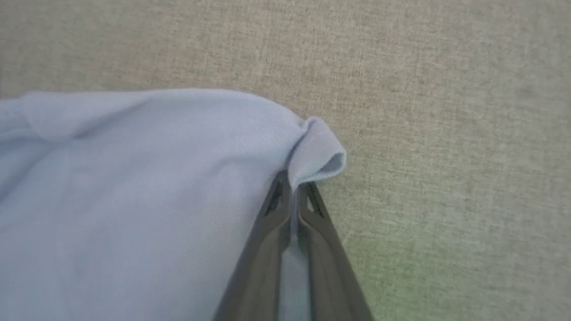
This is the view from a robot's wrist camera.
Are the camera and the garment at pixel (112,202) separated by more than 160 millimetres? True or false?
false

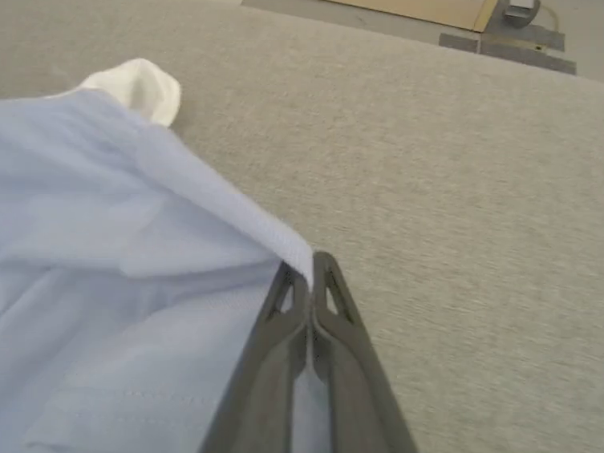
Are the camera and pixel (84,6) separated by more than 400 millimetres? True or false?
false

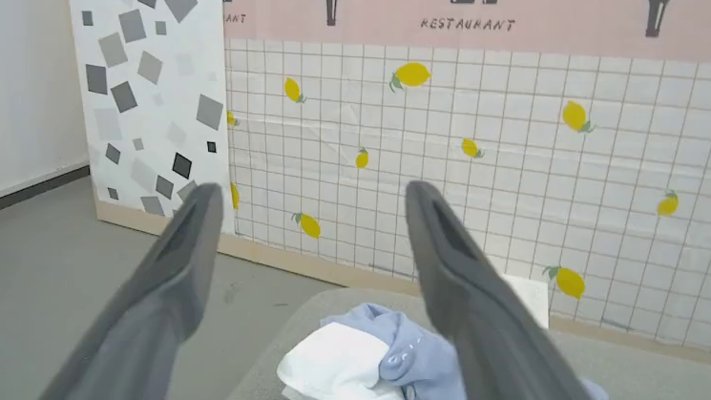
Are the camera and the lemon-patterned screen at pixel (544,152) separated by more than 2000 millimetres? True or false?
false

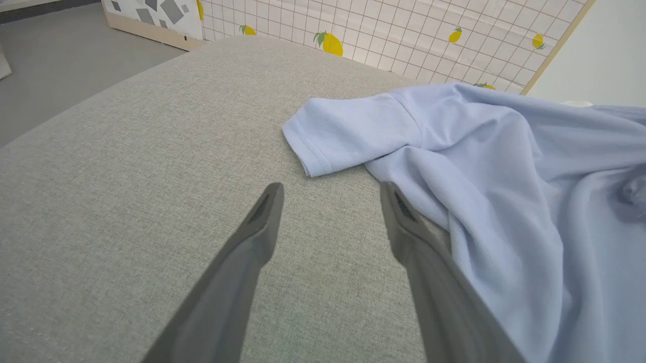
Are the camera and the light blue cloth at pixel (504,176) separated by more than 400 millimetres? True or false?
false

